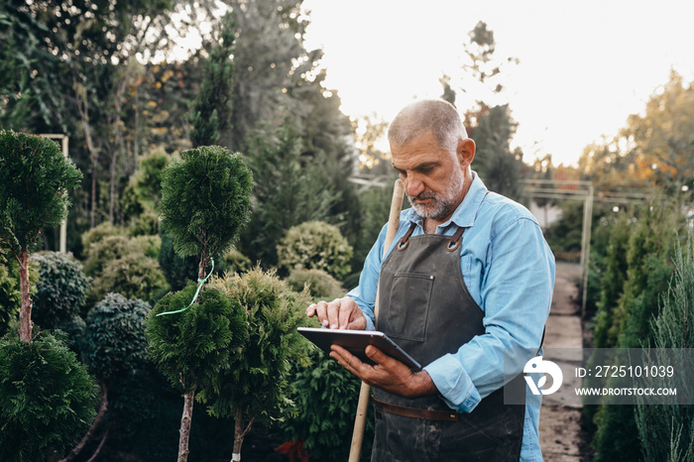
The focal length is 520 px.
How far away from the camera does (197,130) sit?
620 cm

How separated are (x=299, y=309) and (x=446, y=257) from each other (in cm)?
151

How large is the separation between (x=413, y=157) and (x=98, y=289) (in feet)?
15.6

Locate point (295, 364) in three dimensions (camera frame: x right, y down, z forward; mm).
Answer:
(-406, 1061, 4168)

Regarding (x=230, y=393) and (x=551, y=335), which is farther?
(x=551, y=335)

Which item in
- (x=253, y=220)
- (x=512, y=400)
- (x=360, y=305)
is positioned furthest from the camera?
(x=253, y=220)

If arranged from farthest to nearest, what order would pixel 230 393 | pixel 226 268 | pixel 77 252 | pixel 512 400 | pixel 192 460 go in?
pixel 77 252
pixel 226 268
pixel 192 460
pixel 230 393
pixel 512 400

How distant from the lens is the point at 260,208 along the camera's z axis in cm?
758

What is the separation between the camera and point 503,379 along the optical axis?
70.9 inches

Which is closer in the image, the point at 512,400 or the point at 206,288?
the point at 512,400

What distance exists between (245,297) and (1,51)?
969 centimetres

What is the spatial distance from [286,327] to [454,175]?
1.54 m

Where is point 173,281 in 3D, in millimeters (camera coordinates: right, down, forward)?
(-1695, 488, 5105)

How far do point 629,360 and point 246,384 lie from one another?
108 inches

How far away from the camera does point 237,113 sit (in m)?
12.1

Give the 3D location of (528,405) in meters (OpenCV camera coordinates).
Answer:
(0.72, 0.69, 2.06)

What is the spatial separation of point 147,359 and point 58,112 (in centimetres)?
871

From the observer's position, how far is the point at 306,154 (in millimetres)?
13789

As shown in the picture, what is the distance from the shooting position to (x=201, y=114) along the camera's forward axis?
6.47 m

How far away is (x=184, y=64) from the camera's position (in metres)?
14.5

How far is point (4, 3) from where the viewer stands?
1038 cm

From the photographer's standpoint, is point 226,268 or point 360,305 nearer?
point 360,305

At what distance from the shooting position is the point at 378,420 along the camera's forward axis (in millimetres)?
2312
